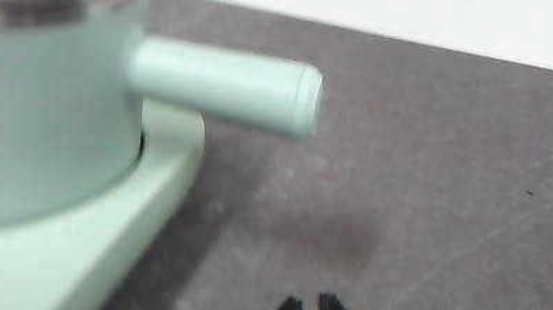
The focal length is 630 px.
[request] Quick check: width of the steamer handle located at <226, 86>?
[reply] 30 mm
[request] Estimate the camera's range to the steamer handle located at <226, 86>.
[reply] 259 mm
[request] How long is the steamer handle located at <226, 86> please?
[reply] 81 mm
